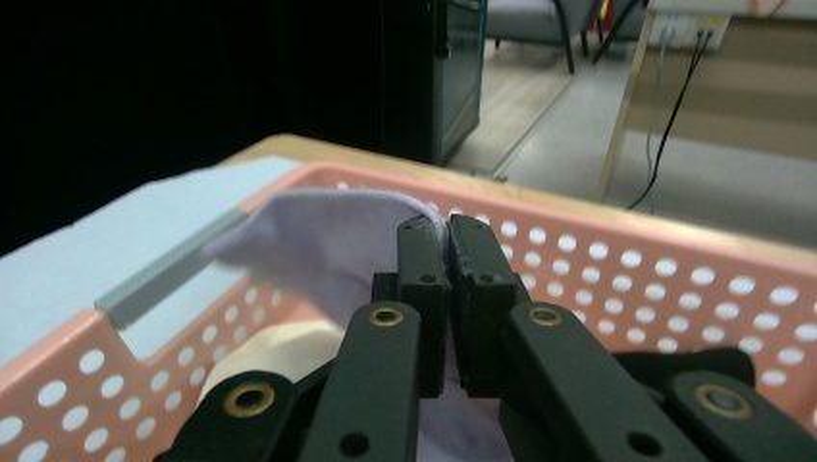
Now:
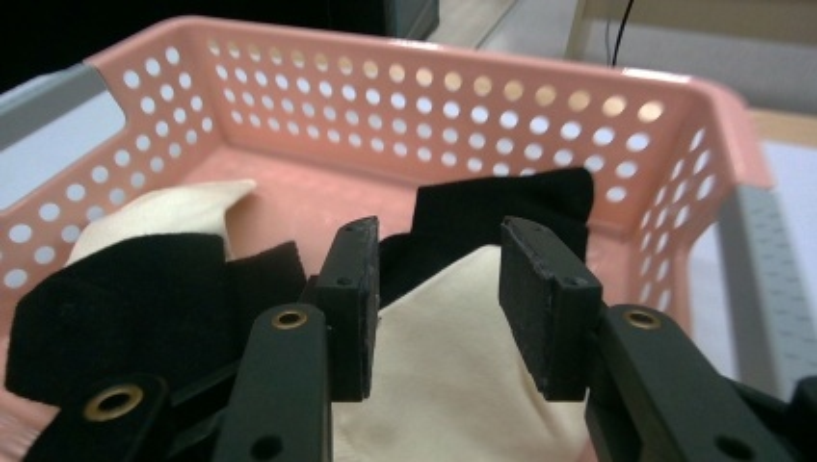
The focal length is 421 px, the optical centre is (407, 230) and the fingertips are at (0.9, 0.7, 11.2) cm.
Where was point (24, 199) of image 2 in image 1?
[169, 344]
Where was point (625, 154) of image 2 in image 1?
[786, 340]
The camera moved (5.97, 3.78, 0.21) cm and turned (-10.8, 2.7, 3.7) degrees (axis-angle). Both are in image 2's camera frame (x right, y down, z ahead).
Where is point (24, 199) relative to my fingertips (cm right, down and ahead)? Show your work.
Same point in image 1: (169, 344)
Lens distortion: small
Without the rotation = (169, 344) rotated by (10.8, -2.7, -3.7) degrees = (157, 279)
Shift in x = 157 - 24 = 133 px
Pixels from centre = 157 - 407 = -250 px
Depth = (focal length × move right - pixels from centre × move ahead) / shift = (421 × 5.97 - (-250) × 0.21) / 133 = (2513.37 - (-52.5)) / 133 = 2565.87 / 133 = 19.3 cm
Right of the camera ≈ -17.8 cm
Down from the camera ≈ -1.4 cm
From the fingertips = (right, down, depth) - fingertips = (-17.8, -1.4, 19.3) - (0.9, 0.7, 11.2) = (-18.7, -2.1, 8.1) cm
If I closed now, would that point be between the fingertips? no
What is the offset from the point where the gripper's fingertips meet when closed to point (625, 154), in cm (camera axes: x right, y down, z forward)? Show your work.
Same point in image 1: (786, 340)
Lens distortion: small
Without the rotation = (786, 340) rotated by (10.8, -2.7, -3.7) degrees = (746, 233)
Shift in x = 746 - 625 = 121 px
Pixels from centre = 746 - 407 = 339 px
Depth = (focal length × move right - pixels from centre × move ahead) / shift = (421 × 5.97 - 339 × 0.21) / 121 = (2513.37 - 71.19) / 121 = 2442.18 / 121 = 20.2 cm
Right of the camera = (x - centre x) × depth / focal length = (625 - 407) × 20.2 / 421 = 10.5 cm
Down from the camera = (y - centre y) × depth / focal length = (154 - 230) × 20.2 / 421 = -3.6 cm
From the fingertips = (right, down, depth) - fingertips = (10.5, -3.6, 20.2) - (0.9, 0.7, 11.2) = (9.6, -4.3, 9.0) cm
If I closed now, would that point be between the fingertips? no
